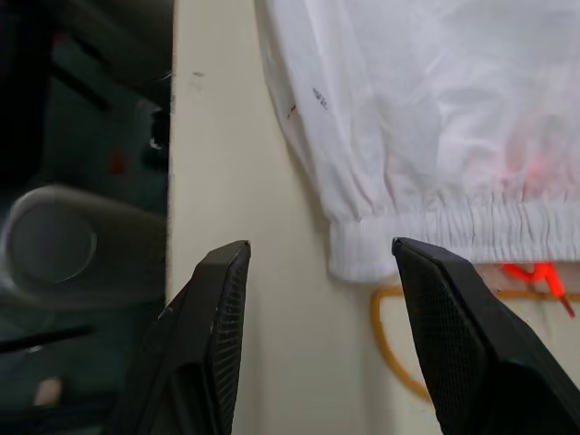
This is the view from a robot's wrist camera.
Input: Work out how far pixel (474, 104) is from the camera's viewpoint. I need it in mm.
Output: It's roughly 155 mm from the lens.
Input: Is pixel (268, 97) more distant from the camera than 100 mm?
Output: yes
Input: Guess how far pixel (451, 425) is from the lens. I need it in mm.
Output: Approximately 70 mm.
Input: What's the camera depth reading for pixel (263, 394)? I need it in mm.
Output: It's 142 mm away.
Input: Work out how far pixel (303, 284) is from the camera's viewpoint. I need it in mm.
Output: 149 mm.
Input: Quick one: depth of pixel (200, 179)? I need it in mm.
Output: About 152 mm.
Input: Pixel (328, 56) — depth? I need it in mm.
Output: The camera is 156 mm from pixel (328, 56).
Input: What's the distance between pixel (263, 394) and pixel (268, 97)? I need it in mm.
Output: Just about 123 mm.
